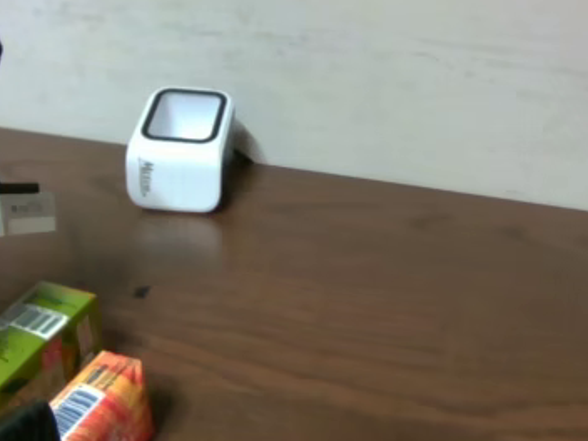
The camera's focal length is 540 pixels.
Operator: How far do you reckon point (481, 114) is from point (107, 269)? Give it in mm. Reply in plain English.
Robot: The distance from point (481, 114) to point (107, 269) is 388 mm.
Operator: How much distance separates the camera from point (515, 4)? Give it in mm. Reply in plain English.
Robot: Relative to the camera, point (515, 4) sits at a depth of 501 mm.
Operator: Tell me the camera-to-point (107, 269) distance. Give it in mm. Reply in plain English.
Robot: From the lens, point (107, 269) is about 428 mm away.
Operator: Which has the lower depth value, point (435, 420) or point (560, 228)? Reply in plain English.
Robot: Comparing how far point (435, 420) and point (560, 228) are from the camera, the nearer is point (435, 420).
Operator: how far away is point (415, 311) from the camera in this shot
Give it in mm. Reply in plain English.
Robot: In this image, the depth of point (415, 311) is roughly 396 mm.
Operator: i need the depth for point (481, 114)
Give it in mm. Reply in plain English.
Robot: The range from the camera to point (481, 114) is 551 mm.
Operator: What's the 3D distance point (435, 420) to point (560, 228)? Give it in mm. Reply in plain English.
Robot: The straight-line distance between point (435, 420) and point (560, 228) is 306 mm.
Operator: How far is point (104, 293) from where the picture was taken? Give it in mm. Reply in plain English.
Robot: Point (104, 293) is at a depth of 401 mm.
